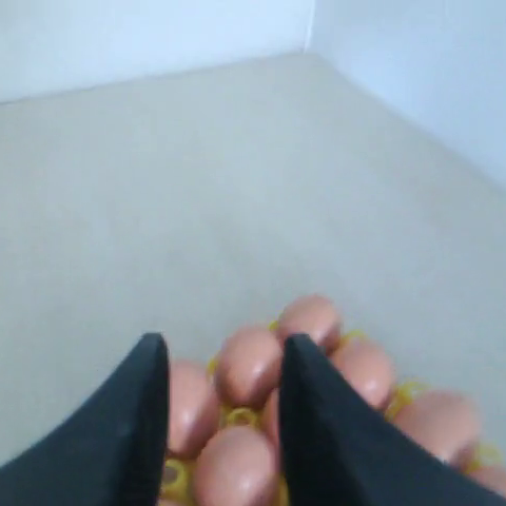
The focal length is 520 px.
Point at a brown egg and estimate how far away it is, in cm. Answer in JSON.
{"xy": [236, 466], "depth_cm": 24.4}
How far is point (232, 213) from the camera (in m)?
0.50
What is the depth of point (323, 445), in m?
0.08
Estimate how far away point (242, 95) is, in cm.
69.7
